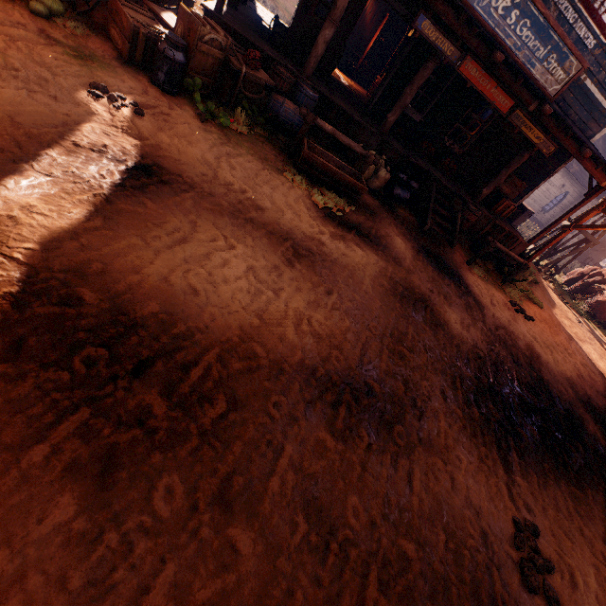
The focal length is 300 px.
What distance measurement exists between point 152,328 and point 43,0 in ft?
18.8

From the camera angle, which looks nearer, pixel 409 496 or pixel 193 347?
pixel 193 347

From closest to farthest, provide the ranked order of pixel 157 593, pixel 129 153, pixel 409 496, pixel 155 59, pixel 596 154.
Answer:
pixel 157 593, pixel 409 496, pixel 129 153, pixel 155 59, pixel 596 154

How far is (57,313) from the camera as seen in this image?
2084mm

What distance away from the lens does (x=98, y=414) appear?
1854 mm

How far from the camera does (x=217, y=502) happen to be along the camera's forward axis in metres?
1.90

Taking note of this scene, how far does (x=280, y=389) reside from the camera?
105 inches

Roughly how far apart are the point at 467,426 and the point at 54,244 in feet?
15.5

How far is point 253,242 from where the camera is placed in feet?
12.4

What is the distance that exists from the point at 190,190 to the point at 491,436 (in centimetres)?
500

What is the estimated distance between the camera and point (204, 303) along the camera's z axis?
9.23 feet

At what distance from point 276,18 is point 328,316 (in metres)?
9.01

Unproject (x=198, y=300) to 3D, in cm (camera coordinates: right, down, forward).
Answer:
(-96, -2, 279)

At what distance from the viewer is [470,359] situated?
500 cm

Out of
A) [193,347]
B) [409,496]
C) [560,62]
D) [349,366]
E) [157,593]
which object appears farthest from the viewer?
[560,62]

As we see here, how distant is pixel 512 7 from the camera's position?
642 cm

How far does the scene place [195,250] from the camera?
316cm

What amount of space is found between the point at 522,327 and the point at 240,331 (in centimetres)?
790

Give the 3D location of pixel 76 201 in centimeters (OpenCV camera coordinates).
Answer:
(-206, -92, 275)

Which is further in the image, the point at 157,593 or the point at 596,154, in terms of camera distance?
the point at 596,154

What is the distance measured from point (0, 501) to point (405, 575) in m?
2.57

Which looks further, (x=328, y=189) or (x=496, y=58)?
(x=496, y=58)

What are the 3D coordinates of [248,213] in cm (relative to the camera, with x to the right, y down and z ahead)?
(-75, -123, 416)
